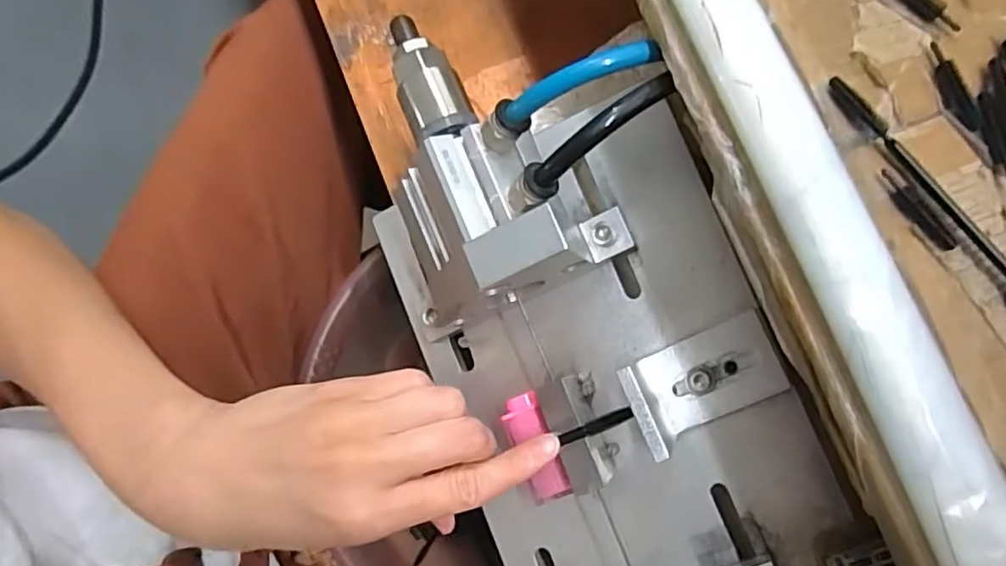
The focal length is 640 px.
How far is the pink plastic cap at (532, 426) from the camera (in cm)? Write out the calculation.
Opposite edges: (514, 396), (555, 499)
Physical span ≈ 4.9 cm
Span in pixels = √((555 − 514)² + (499 − 396)²) = 111 px
Depth = focal length × physical span ÷ span in pixels = 640 × 4.9 ÷ 111 = 28.3 cm
